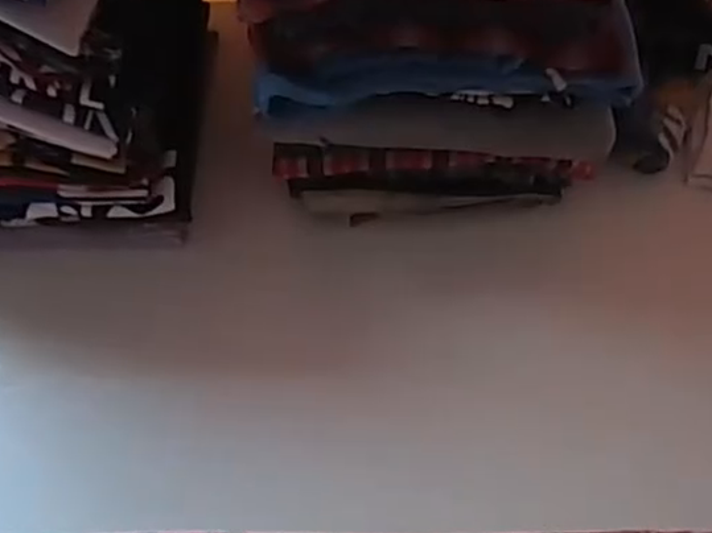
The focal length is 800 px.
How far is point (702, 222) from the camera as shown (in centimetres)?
64.7

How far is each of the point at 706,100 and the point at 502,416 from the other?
12.82 inches

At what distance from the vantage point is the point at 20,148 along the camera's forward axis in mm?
537

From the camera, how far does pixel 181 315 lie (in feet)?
2.098

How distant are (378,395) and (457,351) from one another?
0.246 feet

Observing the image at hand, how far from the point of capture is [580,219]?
0.658 m

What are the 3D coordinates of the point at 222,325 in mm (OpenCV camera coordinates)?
(-104, 45, 648)

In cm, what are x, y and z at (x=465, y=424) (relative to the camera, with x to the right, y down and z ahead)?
(9.4, 13.1, 66.9)

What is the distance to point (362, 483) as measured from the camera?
674 millimetres

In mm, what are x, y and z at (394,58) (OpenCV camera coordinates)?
(27, -139, 522)

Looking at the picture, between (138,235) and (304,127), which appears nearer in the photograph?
(304,127)

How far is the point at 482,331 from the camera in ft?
2.175

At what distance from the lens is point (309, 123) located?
0.547 meters

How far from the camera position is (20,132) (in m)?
0.524

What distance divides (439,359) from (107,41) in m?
0.354

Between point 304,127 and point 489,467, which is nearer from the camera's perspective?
point 304,127

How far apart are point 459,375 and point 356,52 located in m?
0.288

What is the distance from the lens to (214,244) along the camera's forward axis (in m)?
0.639

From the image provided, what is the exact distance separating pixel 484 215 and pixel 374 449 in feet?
0.706

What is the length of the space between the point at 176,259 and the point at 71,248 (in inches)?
2.98
